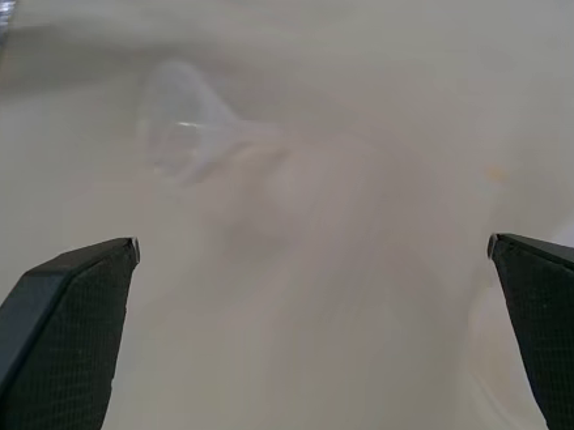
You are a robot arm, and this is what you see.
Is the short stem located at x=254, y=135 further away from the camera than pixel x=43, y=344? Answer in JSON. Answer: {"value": true}
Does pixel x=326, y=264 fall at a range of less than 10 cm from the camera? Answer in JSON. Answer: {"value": false}
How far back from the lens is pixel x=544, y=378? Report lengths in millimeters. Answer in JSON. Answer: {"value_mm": 82}
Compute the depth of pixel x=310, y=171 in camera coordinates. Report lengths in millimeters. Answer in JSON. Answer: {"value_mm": 279}
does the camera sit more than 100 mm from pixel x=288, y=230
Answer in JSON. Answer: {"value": true}
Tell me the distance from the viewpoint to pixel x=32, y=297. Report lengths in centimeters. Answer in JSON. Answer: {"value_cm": 6.9}
